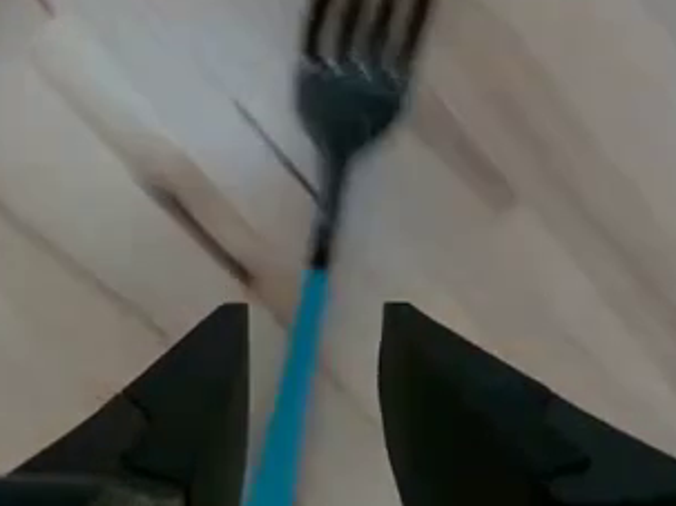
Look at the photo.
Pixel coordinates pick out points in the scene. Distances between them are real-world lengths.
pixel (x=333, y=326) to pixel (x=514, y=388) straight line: 0.060 m
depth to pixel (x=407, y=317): 0.103 m
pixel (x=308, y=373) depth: 0.137 m
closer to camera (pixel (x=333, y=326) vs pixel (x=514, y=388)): pixel (x=514, y=388)
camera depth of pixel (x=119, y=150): 0.130 m
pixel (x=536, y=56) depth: 0.141 m
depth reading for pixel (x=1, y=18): 0.125 m
